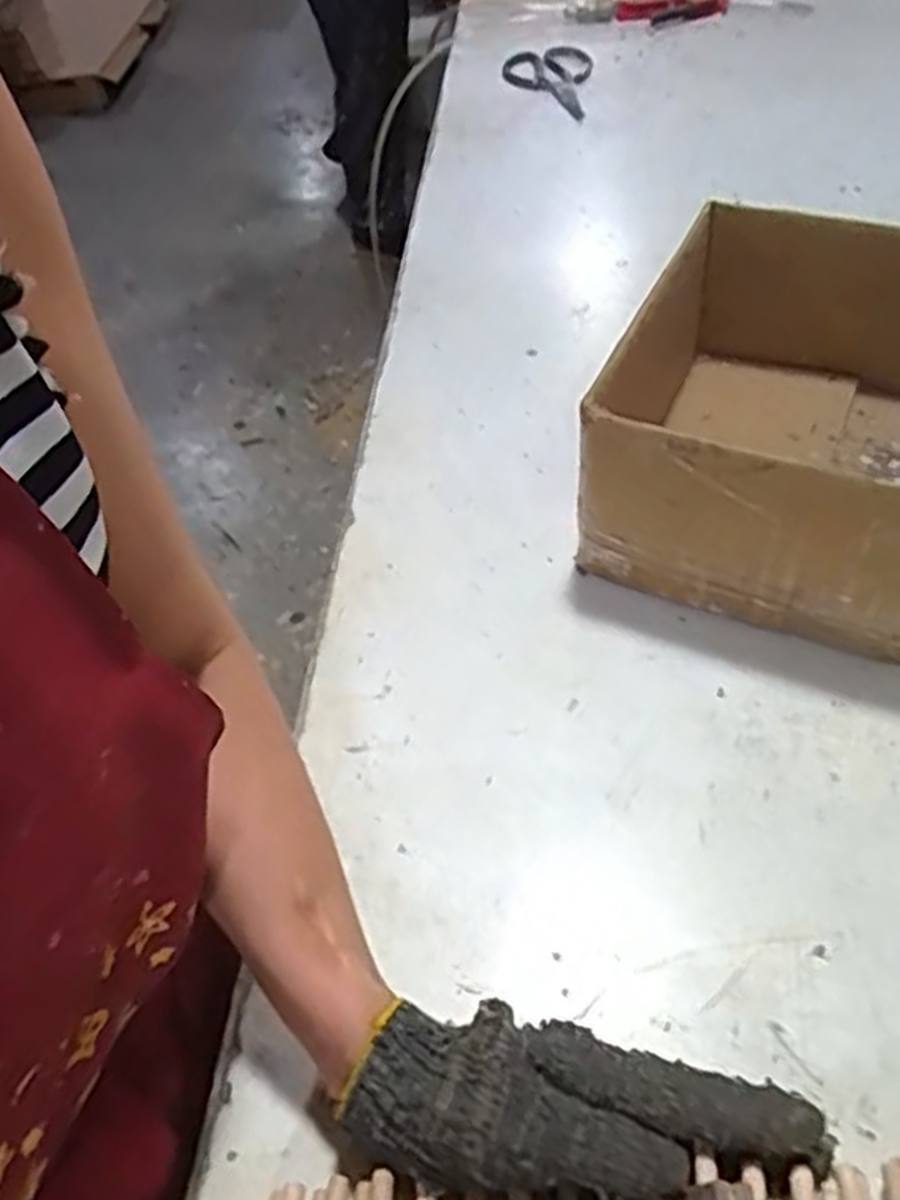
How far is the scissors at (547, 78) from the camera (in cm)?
103.6
